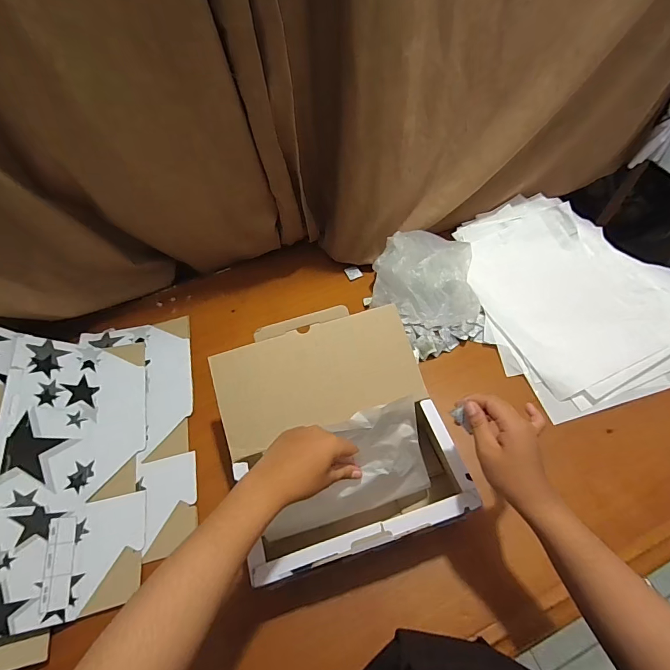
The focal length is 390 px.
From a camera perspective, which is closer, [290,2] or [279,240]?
[290,2]

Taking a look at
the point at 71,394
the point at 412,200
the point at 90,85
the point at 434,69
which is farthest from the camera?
the point at 412,200

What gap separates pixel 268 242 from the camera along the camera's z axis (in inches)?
30.90

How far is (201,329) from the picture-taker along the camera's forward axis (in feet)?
2.453

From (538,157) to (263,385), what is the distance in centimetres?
72.6

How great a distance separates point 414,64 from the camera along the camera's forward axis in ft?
1.750

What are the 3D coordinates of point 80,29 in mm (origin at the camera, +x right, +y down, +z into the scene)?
(-284, -340, 431)

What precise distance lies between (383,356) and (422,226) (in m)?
0.352

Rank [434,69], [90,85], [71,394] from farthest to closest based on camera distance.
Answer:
[71,394], [434,69], [90,85]

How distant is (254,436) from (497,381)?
0.418 metres

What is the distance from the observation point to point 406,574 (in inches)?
19.95

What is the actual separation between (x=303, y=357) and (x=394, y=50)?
42.0 cm

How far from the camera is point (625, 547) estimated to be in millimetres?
519

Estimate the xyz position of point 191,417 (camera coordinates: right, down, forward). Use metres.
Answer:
(-0.240, 0.139, 0.649)

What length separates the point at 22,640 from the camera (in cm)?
46.4

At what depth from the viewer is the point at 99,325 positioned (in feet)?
2.488

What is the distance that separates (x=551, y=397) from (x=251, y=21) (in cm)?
67.4

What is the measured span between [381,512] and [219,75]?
25.36 inches

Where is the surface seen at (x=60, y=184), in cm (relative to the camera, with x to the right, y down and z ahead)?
(-39.8, -21.8, 56.2)

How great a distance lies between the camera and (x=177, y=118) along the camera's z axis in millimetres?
551

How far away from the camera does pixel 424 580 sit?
49.9cm

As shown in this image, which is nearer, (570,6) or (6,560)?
(6,560)
